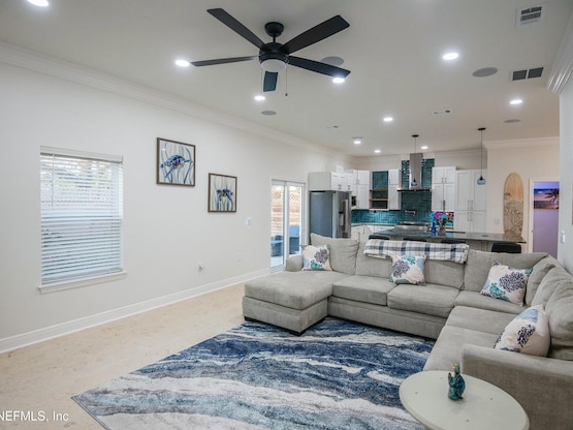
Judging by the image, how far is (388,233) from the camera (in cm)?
615

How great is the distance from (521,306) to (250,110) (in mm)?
4293

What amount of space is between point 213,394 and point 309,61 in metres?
2.74

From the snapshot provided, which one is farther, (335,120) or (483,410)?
(335,120)

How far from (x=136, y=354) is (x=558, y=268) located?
3.87m

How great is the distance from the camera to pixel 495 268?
3360 mm

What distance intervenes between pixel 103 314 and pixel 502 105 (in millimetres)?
6111

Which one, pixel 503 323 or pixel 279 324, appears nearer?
pixel 503 323

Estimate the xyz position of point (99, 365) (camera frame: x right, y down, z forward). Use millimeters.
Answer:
(-1650, 1325, 2824)

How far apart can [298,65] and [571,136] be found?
2.72 metres

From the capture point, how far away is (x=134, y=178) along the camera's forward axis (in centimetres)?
413

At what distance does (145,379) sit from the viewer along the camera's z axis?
258 centimetres

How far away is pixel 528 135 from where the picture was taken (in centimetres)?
661

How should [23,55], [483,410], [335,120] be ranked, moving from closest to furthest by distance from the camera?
[483,410] → [23,55] → [335,120]

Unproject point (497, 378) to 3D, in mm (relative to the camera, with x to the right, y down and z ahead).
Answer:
(1160, 901, 1772)

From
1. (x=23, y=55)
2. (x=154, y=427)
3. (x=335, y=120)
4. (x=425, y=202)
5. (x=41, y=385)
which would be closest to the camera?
(x=154, y=427)

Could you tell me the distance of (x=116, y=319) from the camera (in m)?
3.92

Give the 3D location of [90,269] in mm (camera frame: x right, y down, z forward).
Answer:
(-2297, 633, 3746)

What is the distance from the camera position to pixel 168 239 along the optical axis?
4.55 meters

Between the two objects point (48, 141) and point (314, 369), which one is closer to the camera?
point (314, 369)

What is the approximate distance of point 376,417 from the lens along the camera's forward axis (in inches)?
84.3

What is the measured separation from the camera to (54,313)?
341 centimetres

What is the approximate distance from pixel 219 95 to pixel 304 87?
47.2 inches
